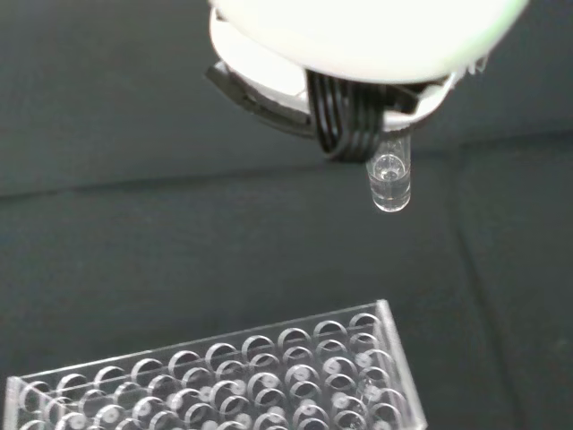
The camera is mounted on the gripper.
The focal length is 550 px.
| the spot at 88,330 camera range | 44.3 cm |
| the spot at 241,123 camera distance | 55.5 cm |
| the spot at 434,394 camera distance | 39.6 cm |
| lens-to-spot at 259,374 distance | 39.9 cm |
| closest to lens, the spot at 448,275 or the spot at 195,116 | the spot at 448,275 |
